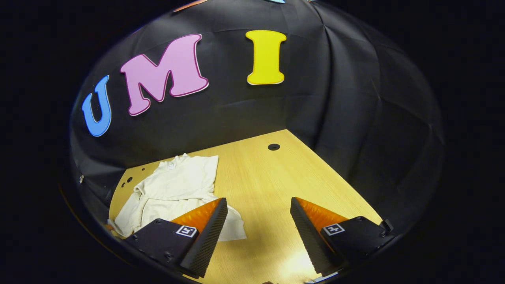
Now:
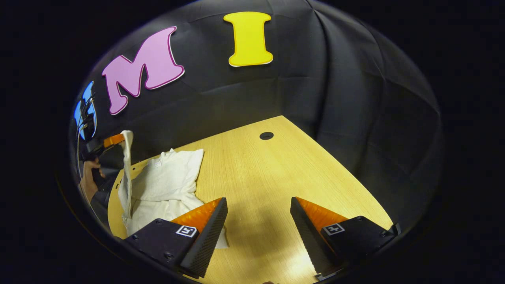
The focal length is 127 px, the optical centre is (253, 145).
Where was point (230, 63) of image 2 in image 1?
[248, 81]
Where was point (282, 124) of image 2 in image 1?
[287, 137]
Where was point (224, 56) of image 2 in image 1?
[243, 73]
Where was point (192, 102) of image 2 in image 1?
[210, 112]
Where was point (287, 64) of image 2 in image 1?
[295, 83]
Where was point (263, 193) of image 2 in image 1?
[273, 193]
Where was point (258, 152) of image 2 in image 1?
[266, 160]
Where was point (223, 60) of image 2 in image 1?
[242, 76]
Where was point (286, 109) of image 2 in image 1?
[290, 124]
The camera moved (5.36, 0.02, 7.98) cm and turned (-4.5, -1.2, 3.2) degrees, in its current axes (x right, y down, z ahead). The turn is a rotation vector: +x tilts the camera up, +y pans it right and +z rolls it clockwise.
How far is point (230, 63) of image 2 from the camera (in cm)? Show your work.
In image 1: (248, 81)
Lens distortion: too large to triangulate
Depth by eye ~ 37.8 cm
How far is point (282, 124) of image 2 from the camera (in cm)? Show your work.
In image 1: (287, 137)
Lens distortion: small
With the camera's turn undone = (287, 137) rotated by (4.5, 1.2, -3.2) degrees = (289, 125)
Parallax in x = 289 - 282 = 7 px, too small to triangulate
Depth by eye ~ 55.1 cm
